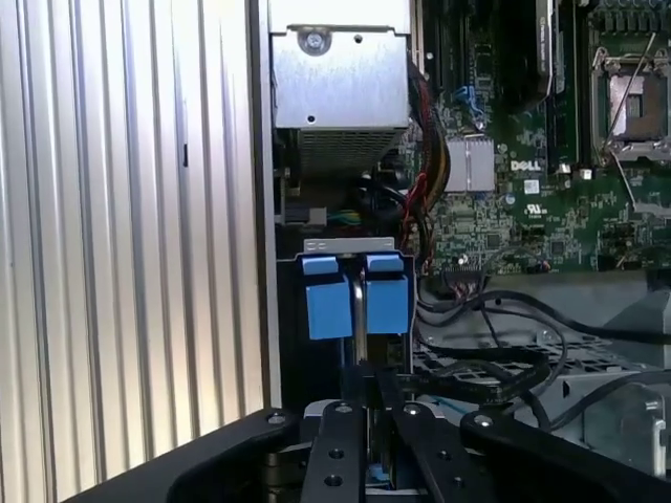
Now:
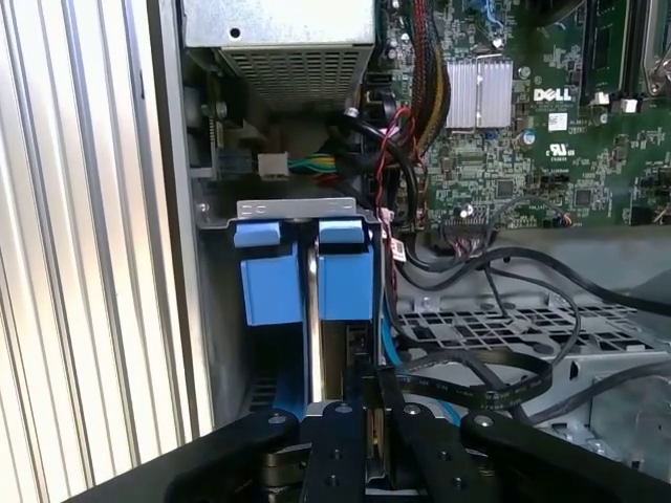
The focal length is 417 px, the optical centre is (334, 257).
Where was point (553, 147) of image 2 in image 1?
[529, 206]
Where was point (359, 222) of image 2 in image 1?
[396, 256]
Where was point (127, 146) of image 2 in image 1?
[171, 205]
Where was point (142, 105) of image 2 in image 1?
[186, 171]
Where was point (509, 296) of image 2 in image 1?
[502, 335]
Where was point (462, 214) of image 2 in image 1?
[460, 262]
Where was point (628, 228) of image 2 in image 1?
[596, 274]
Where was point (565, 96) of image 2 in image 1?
[536, 167]
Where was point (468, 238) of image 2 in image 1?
[465, 282]
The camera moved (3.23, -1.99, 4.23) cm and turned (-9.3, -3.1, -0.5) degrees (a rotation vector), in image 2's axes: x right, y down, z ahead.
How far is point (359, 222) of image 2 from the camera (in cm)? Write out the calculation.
Match in image 1: (396, 256)
Lens distortion: small
Corrected for the turn = (396, 256) rotated by (9.3, 3.1, 0.5) degrees = (421, 188)
Disparity in x = 421 - 359 = 62 px
Pixels from centre = 421 - 334 = 87 px
Depth = (focal length · move right - pixels from centre · move ahead) / disparity = (417 · 3.23 - 87 · 4.23) / 62 = (1346.91 - 368.01) / 62 = 978.9 / 62 = 15.8 cm
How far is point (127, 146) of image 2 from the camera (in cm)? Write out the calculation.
Match in image 1: (171, 205)
Lens distortion: small
Corrected for the turn = (171, 205) rotated by (9.3, 3.1, 0.5) degrees = (192, 135)
Disparity in x = 192 - 127 = 65 px
Pixels from centre = 192 - 334 = -142 px
Depth = (focal length · move right - pixels from centre · move ahead) / disparity = (417 · 3.23 - (-142) · 4.23) / 65 = (1346.91 - (-600.66)) / 65 = 1947.57 / 65 = 30.0 cm
